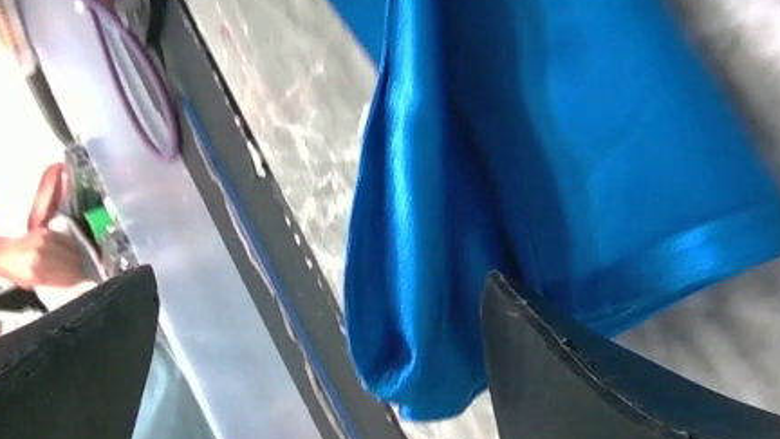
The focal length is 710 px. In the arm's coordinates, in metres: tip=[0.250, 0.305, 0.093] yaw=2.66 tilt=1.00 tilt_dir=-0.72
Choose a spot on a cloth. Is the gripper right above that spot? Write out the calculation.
Cloth: at (557, 145)
Going straight down, the gripper lands at: (412, 243)
Offset right in the image ≈ 0.007 m
Offset up in the image ≈ 0.018 m
Image right, in the arm's axes = (cos(yaw), sin(yaw)) = (cos(2.66), sin(2.66)) = (-0.886, 0.463)
Image up, in the arm's axes = (-sin(yaw), cos(yaw)) = (-0.463, -0.886)
Move = offset right × image right + offset up × image up = 0.007 × (-0.886, 0.463) + 0.018 × (-0.463, -0.886) = (-0.015, -0.013) m
New position = tip + move = (0.250, 0.305) + (-0.015, -0.013) = (0.235, 0.292) m
Distance to move = √((-0.015)² + (-0.013)²) = 0.01985 m
Lined up (within 0.02 m)? 0.01985 < 0.02, so yes
